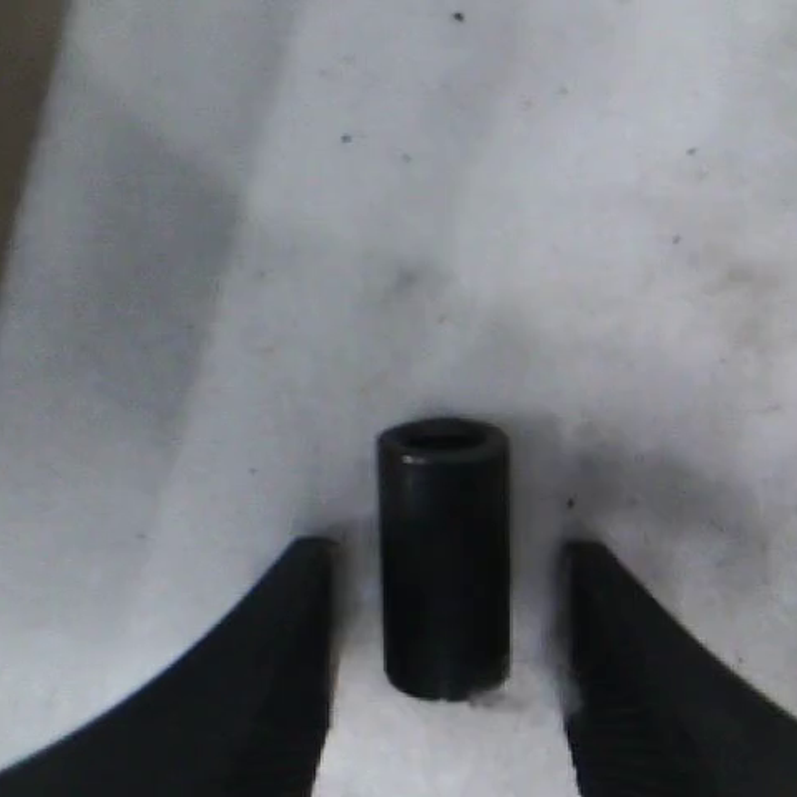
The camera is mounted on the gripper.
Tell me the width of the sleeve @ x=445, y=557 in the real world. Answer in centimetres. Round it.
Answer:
roughly 2 centimetres
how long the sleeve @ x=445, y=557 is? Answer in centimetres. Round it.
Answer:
Best guess, 4 centimetres.
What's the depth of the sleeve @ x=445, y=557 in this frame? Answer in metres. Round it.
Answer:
0.11 metres from the camera.
